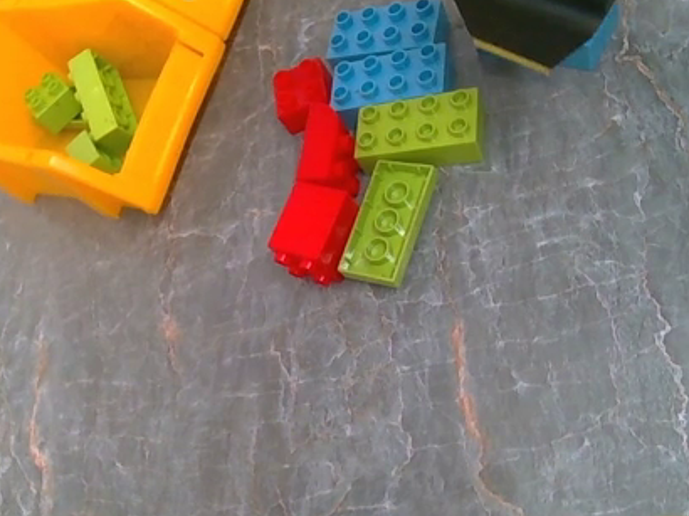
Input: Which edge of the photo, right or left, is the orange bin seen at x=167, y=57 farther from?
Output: right
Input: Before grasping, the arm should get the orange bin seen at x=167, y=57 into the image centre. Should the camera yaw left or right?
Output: left
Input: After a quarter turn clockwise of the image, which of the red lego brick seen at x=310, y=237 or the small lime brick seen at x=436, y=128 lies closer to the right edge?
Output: the small lime brick
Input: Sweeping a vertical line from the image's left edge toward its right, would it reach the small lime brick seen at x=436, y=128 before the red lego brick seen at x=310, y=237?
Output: no
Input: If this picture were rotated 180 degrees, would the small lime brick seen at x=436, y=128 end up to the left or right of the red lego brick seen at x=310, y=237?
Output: left
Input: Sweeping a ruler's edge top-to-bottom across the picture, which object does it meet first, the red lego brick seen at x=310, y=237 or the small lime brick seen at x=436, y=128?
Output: the small lime brick
